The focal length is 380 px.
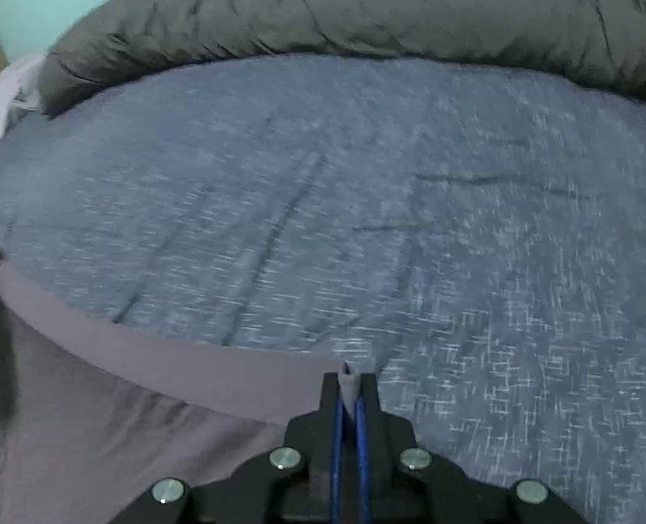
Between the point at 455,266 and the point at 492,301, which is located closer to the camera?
the point at 492,301

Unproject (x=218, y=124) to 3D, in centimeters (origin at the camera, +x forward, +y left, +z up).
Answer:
(49.1, 14.8, 19.4)

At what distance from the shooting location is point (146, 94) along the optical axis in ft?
2.117

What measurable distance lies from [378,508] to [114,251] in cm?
36.2

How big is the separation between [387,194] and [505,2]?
489 millimetres

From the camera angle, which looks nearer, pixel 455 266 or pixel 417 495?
pixel 417 495

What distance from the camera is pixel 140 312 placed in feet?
0.927

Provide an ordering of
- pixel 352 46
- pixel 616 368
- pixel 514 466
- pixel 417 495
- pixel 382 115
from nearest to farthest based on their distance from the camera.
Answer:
pixel 417 495
pixel 514 466
pixel 616 368
pixel 382 115
pixel 352 46

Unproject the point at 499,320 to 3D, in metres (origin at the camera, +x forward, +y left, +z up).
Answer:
(0.236, -0.121, -0.039)

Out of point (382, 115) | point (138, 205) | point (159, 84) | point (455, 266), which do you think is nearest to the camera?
point (455, 266)

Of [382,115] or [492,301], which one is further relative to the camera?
[382,115]

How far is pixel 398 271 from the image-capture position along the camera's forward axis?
0.277m

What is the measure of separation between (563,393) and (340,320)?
0.522 ft

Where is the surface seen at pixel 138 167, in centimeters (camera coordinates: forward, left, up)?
(44.6, 24.5, 12.9)

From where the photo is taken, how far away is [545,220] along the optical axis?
0.966ft

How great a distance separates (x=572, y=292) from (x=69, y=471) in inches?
14.02

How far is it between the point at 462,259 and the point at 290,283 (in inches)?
5.24

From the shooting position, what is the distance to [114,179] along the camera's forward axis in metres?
0.439

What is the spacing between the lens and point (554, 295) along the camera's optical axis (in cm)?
24.1

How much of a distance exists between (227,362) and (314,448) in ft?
0.304

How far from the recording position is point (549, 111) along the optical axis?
43.3 cm

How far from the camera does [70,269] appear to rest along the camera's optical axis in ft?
1.096

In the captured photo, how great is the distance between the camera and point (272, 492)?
0.200 ft
